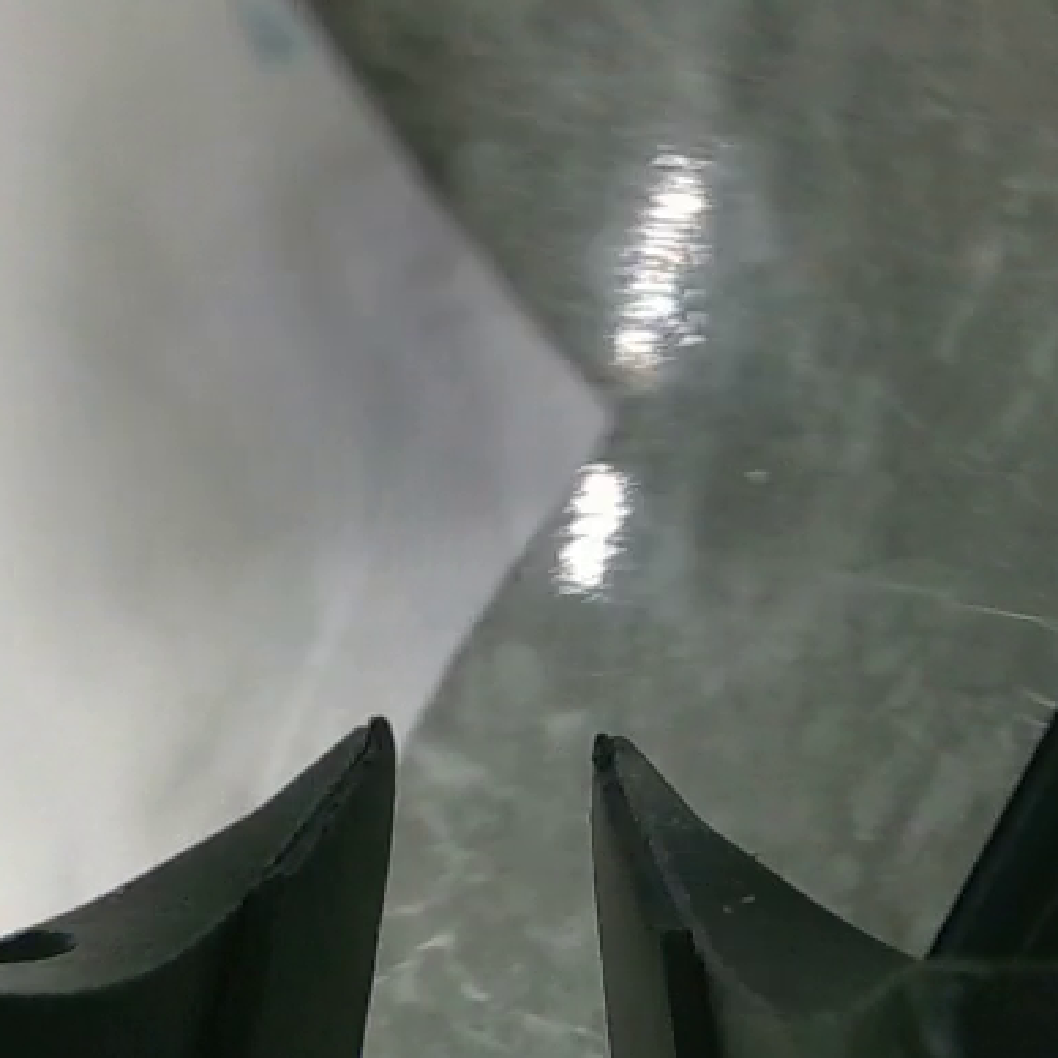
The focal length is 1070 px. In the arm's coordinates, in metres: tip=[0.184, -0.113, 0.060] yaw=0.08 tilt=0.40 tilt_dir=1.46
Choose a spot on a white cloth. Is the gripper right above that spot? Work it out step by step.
White cloth: pixel (115, 443)
Spot straight below the gripper: (481, 585)
Gap right in the picture: about -0.061 m
Gap up in the picture: about 0.030 m
Picture right, in the arm's axes = (cos(yaw), sin(yaw)) = (cos(0.08), sin(0.08)) = (0.997, 0.080)
Picture up, in the arm's axes = (-sin(yaw), cos(yaw)) = (-0.080, 0.997)
Move = gap right * picture right + gap up * picture up = -0.061 * (0.997, 0.080) + 0.030 * (-0.080, 0.997) = (-0.063, 0.025) m
New position = tip + move = (0.184, -0.113) + (-0.063, 0.025) = (0.121, -0.088) m
Length of the move = sqrt((-0.063)^2 + 0.025^2) = 0.068 m
Lined up (within 0.02 m)? 0.068 >= 0.02, so no
